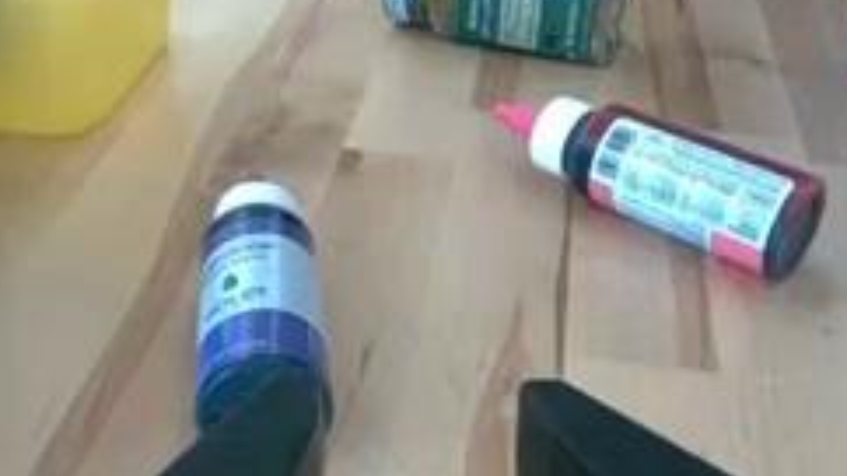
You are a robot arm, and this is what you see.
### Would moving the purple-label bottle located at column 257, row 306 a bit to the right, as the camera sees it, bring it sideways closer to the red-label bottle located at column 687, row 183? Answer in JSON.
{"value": "yes"}

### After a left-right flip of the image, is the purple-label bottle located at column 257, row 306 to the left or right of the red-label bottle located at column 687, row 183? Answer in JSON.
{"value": "right"}

